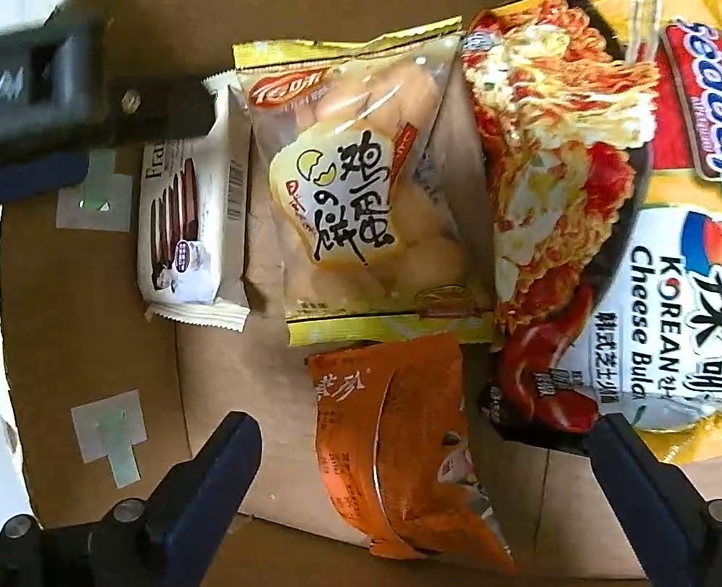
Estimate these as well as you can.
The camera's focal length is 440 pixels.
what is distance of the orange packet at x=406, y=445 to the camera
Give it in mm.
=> ~145 millimetres.
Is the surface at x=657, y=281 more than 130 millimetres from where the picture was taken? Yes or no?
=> No.
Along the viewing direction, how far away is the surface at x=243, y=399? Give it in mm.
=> ~214 millimetres.
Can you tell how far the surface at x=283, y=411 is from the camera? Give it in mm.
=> ~204 millimetres.
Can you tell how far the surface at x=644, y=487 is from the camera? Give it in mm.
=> ~69 millimetres.
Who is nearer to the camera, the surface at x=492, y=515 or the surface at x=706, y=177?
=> The surface at x=706, y=177.
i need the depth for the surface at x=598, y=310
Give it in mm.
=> ~113 millimetres.
